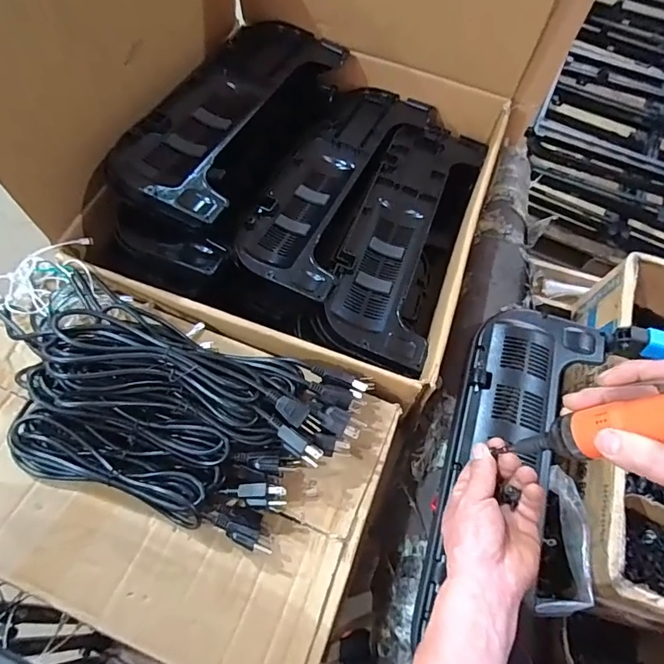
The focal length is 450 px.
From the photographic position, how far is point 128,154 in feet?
1.897

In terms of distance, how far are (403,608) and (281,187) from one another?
618 mm

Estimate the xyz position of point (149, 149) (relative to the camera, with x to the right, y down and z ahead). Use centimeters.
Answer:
(-24.5, -24.6, 60.1)

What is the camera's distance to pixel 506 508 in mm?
448

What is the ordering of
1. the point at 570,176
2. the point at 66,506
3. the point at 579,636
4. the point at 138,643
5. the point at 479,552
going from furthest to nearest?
1. the point at 570,176
2. the point at 579,636
3. the point at 66,506
4. the point at 138,643
5. the point at 479,552

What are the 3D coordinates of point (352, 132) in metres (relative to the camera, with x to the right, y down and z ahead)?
(0.036, -0.353, 0.791)

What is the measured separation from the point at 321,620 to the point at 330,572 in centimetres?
4.5

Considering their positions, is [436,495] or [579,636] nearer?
[436,495]

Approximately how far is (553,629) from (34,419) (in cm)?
75.5

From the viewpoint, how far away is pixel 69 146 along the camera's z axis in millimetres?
582

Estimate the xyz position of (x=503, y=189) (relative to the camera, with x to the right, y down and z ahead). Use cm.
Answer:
(30.2, -25.0, 78.5)

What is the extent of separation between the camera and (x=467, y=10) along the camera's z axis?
694 mm

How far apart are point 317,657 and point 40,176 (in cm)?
62.8

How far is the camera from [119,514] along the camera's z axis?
1.697 feet

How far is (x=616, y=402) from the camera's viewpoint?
35.5 cm

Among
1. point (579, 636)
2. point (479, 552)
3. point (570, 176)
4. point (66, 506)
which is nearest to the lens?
point (479, 552)

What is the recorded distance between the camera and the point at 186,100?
653mm

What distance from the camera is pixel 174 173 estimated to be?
1.942 feet

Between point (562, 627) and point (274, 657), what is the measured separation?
0.440 meters

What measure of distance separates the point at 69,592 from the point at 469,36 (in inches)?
36.56

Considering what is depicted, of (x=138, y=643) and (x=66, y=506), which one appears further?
(x=66, y=506)

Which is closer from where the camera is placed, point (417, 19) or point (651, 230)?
point (417, 19)

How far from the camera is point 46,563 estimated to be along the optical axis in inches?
18.33
